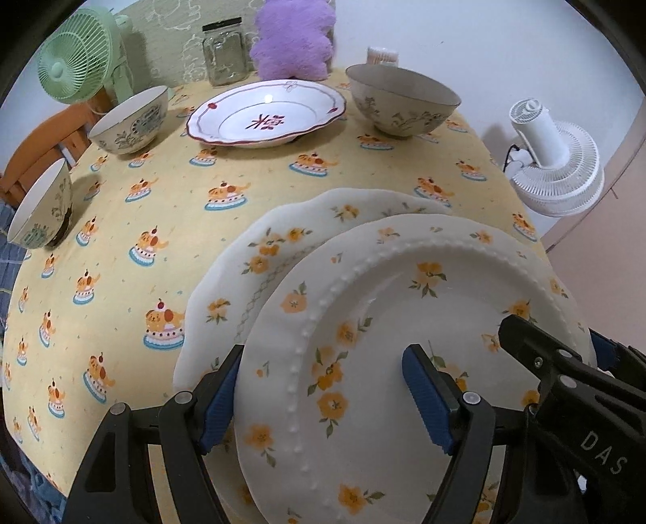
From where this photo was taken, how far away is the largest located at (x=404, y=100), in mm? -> Somewhere near 169 millimeters.
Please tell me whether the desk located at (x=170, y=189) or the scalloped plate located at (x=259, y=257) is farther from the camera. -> I'd go with the desk.
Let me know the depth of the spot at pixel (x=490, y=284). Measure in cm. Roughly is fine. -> Looks like 13 centimeters.
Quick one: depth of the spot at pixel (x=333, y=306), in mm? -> Roughly 110 millimeters from the viewpoint.
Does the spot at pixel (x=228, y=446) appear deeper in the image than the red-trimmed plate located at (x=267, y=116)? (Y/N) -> N
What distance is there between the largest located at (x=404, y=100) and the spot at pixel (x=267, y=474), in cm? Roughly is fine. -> Looks like 27 centimeters.
